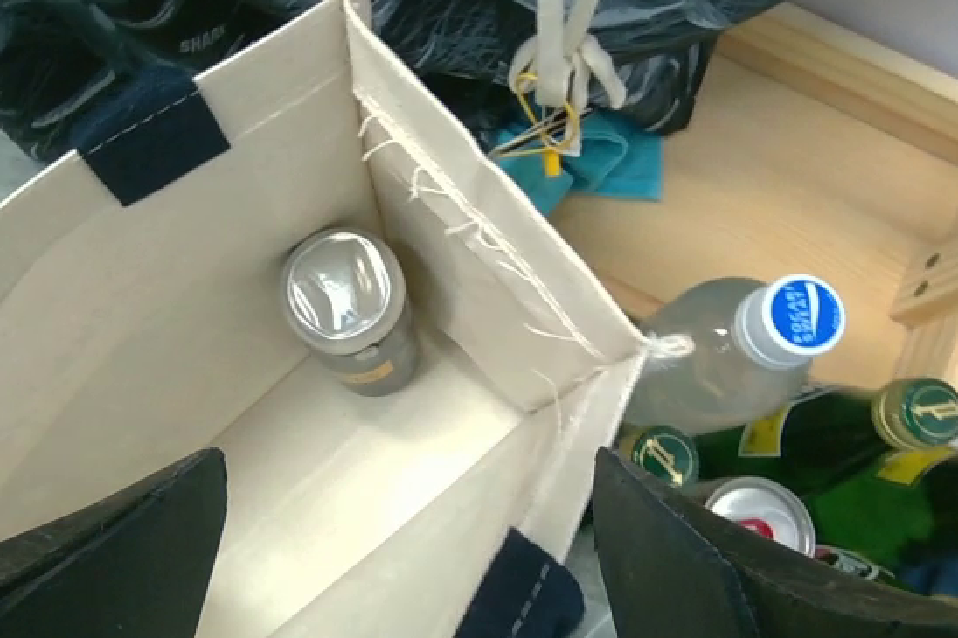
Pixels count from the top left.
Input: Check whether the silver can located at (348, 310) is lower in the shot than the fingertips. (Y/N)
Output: N.
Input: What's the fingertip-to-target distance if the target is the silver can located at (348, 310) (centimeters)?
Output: 16 cm.
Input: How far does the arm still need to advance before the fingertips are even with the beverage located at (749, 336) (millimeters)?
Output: Something like 92 mm.
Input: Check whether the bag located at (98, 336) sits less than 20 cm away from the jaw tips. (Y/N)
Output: Y
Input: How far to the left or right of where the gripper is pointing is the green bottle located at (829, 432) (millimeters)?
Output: Best guess: 178 mm right.
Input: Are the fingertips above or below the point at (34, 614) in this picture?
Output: In the picture, the fingertips are above the point at (34, 614).
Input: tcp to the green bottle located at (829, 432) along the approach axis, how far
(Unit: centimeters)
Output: Approx. 9 cm.
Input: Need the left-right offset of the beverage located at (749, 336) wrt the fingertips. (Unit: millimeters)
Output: From here, 121 mm right.
